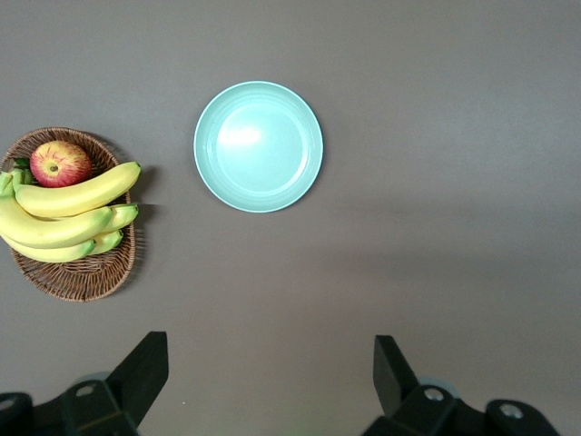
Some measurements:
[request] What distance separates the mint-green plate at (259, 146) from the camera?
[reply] 55.9 centimeters
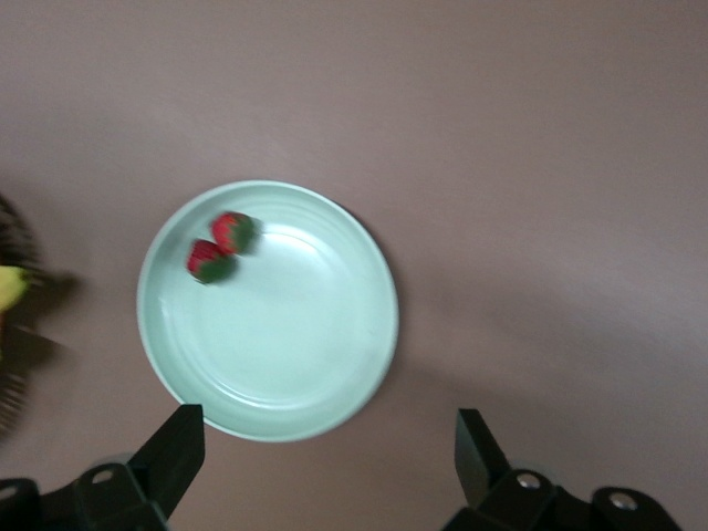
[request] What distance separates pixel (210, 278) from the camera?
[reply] 32.3 centimeters
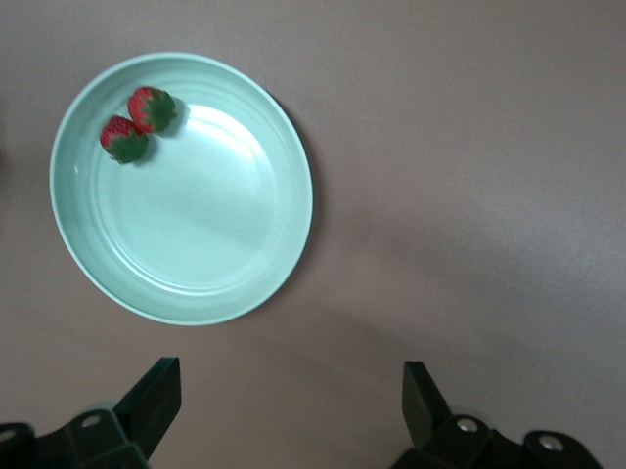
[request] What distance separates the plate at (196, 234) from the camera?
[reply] 30.2 centimeters
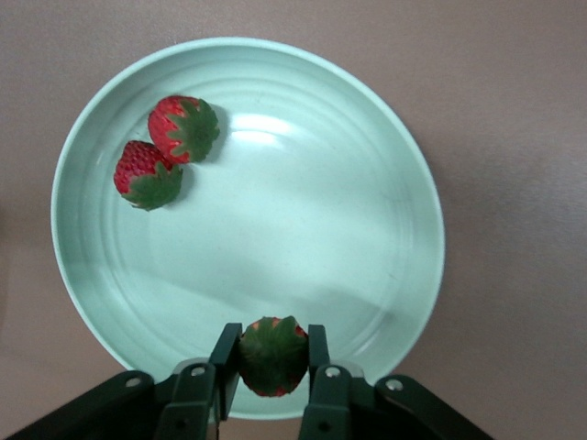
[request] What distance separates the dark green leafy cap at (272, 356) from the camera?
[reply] 13.9 centimeters
